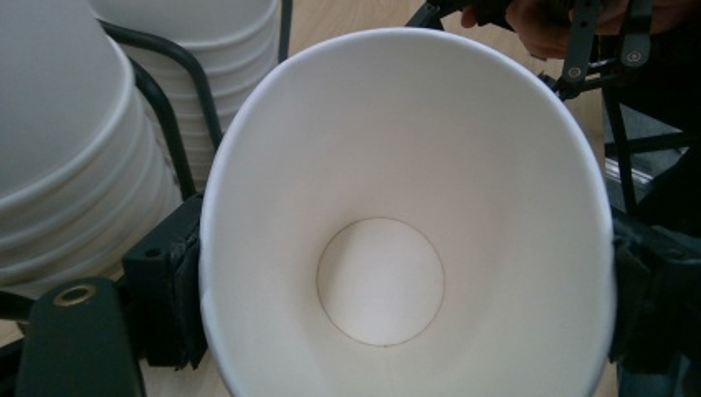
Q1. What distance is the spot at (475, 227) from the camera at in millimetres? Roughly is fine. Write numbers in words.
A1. One hundred fourteen millimetres.

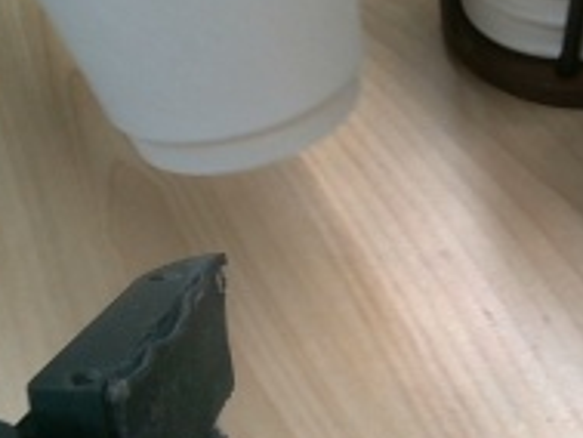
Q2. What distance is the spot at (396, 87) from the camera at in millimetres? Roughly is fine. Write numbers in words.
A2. Two hundred fifty-three millimetres.

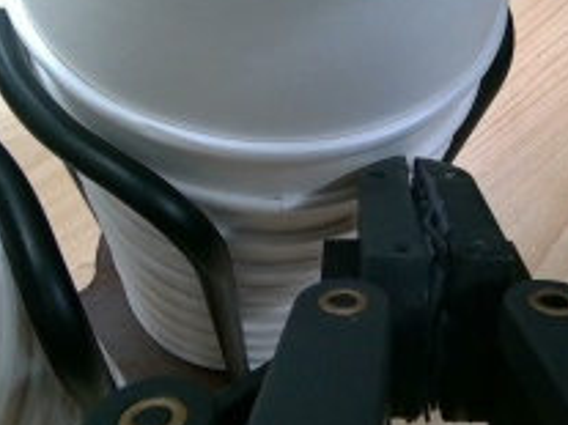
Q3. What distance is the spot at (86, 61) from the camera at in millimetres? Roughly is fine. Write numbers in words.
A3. Seventy-seven millimetres.

